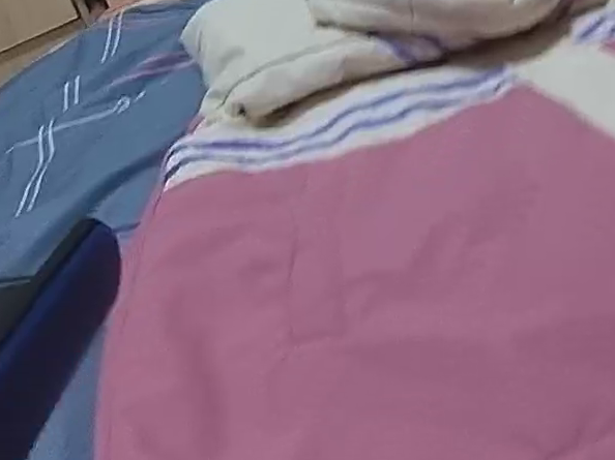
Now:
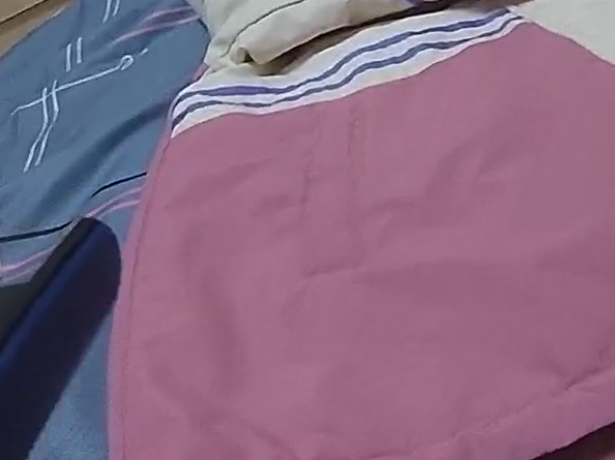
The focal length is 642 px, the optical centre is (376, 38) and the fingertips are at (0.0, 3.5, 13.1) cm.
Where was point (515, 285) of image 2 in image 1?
[495, 361]
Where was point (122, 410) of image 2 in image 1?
out of view
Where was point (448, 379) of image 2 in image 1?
[425, 454]
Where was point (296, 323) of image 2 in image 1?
[279, 390]
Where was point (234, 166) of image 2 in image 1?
[224, 225]
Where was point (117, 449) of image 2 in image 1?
out of view
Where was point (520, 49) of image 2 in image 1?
[513, 114]
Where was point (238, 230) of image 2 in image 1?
[225, 292]
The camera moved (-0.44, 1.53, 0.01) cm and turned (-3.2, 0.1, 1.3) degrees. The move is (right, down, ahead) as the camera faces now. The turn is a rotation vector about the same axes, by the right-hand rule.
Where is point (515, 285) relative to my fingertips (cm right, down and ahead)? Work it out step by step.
Match in image 1: (495, 361)
Lens distortion: too large to triangulate
Depth ≈ 21.4 cm
Right of the camera ≈ 5.0 cm
Down from the camera ≈ 8.9 cm
From the fingertips = (right, down, depth) − fingertips = (5.0, 8.9, 21.4) − (0.0, 3.5, 13.1) = (5.0, 5.4, 8.3) cm
Between the fingers? no
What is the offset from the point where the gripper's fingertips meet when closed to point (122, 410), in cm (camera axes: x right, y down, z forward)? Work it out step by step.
Match in image 1: out of view, so can't triangulate
Depth ≈ 19.3 cm
Right of the camera ≈ -9.3 cm
Down from the camera ≈ 13.7 cm
From the fingertips = (right, down, depth) − fingertips = (-9.3, 13.7, 19.3) − (0.0, 3.5, 13.1) = (-9.3, 10.2, 6.2) cm
Between the fingers? no
